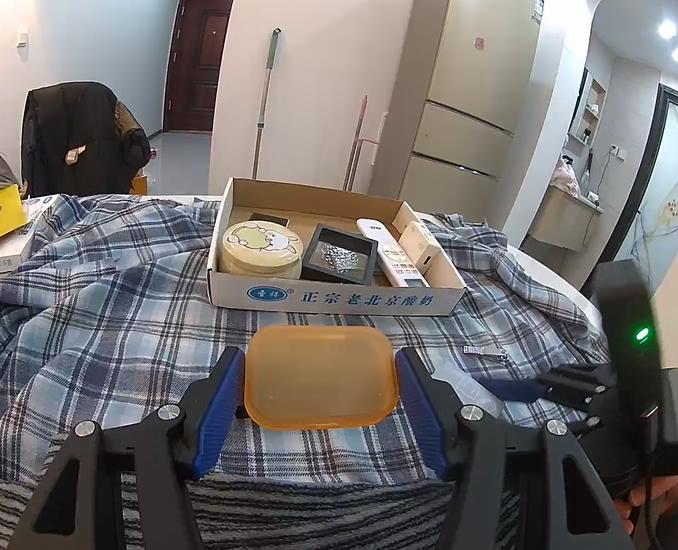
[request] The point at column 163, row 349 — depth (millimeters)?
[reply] Somewhere near 193mm.
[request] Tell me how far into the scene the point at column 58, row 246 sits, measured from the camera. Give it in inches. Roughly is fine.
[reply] That's 8in.
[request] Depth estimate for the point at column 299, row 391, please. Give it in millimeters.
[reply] Its depth is about 107mm.
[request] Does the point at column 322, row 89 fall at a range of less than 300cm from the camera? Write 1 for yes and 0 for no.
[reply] 1
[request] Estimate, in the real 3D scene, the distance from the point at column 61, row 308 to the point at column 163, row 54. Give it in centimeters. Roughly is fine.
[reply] That's roughly 436cm.
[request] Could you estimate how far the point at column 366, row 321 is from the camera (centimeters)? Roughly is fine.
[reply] Its depth is about 27cm.
